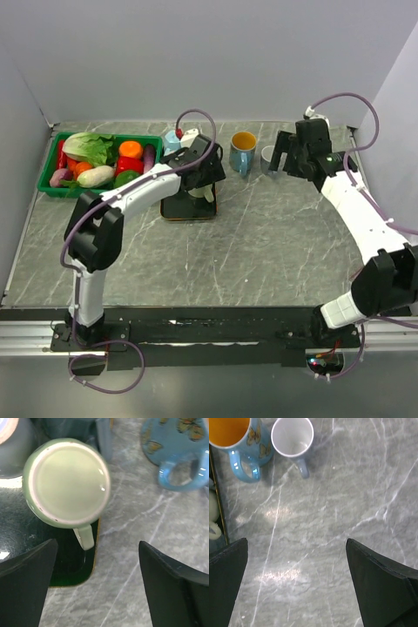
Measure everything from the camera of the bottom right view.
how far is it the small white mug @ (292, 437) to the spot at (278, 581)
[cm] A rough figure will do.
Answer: 29 cm
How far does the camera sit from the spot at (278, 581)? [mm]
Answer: 372 mm
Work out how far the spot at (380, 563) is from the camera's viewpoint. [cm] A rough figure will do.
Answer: 9 cm
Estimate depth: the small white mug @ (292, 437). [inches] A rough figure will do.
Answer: 12 in
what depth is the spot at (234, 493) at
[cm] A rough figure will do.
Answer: 37 cm
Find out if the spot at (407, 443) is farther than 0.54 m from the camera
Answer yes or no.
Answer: no
